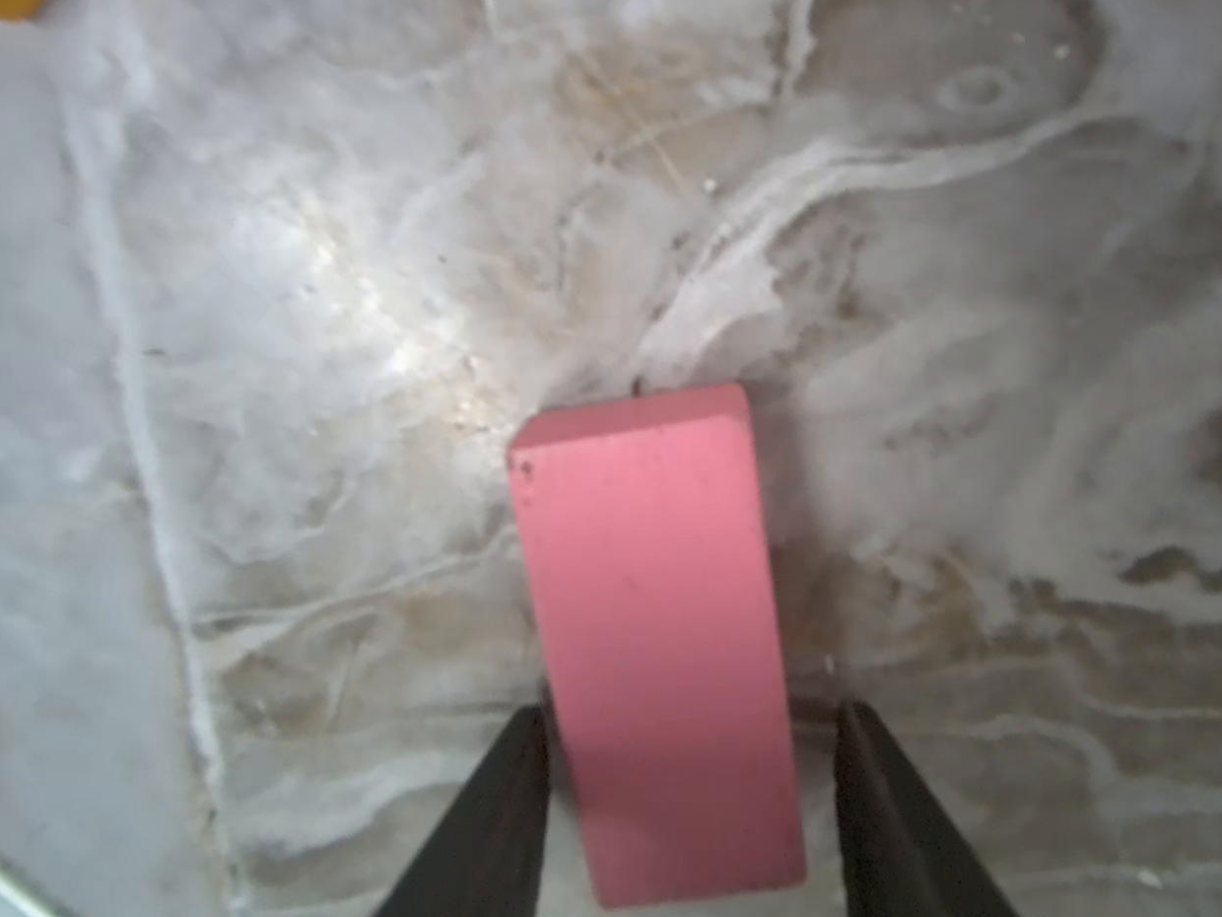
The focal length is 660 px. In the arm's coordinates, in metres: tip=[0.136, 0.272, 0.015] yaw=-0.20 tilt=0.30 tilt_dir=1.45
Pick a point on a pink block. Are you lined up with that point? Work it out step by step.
Pink block: pixel (663, 647)
Going straight down, the gripper lands at: (699, 743)
Gap right in the picture ≈ -0.004 m
Gap up in the picture ≈ 0.021 m
Picture right, in the arm's axes = (cos(yaw), sin(yaw)) = (cos(-0.20), sin(-0.20)) = (0.980, -0.199)
Picture up, in the arm's axes = (-sin(yaw), cos(yaw)) = (0.199, 0.980)
Move = gap right × picture right + gap up × picture up = -0.004 × (0.980, -0.199) + 0.021 × (0.199, 0.980) = (0.000, 0.021) m
Target = tip + move = (0.136, 0.272) + (0.000, 0.021) = (0.136, 0.293) m
Distance to move = √(0.000² + 0.021²) = 0.021 m
Lined up (within 0.02 m)? 0.021 ≥ 0.02, so no
